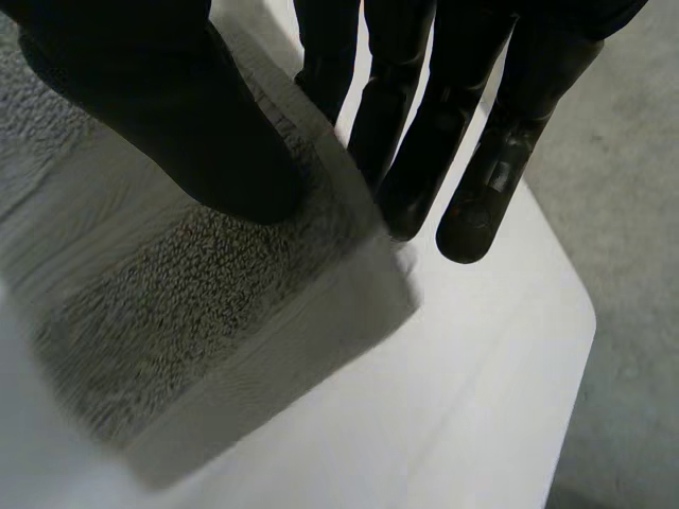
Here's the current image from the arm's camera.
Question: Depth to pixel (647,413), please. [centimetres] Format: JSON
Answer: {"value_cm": 64.4}

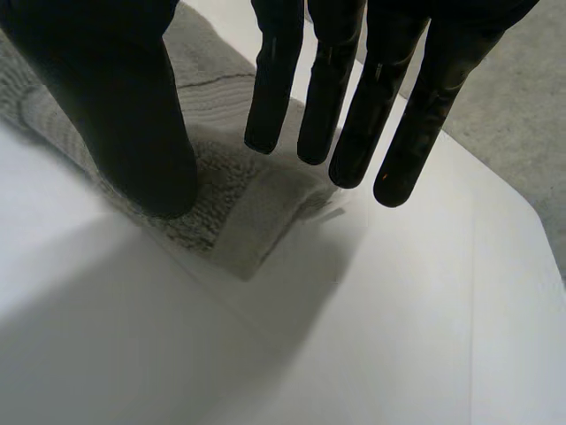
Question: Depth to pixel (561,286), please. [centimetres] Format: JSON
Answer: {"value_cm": 36.6}

